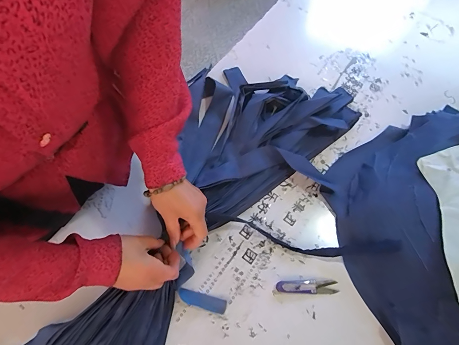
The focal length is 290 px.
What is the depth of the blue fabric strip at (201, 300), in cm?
47.8
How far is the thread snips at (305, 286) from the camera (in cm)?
49.5
